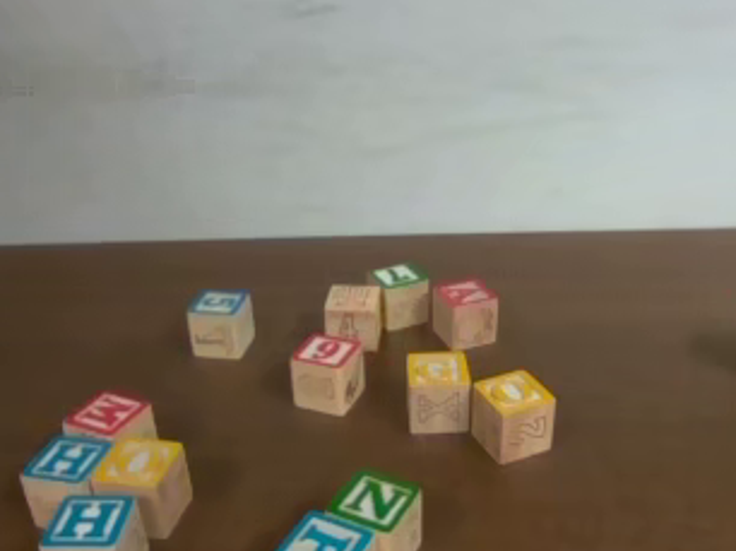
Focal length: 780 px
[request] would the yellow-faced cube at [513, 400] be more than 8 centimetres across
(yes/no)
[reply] no
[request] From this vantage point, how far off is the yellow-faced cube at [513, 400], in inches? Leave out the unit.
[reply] 14.9
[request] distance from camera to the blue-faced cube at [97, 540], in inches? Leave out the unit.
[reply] 11.8
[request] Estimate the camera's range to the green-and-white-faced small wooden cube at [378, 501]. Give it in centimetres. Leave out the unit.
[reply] 31.6
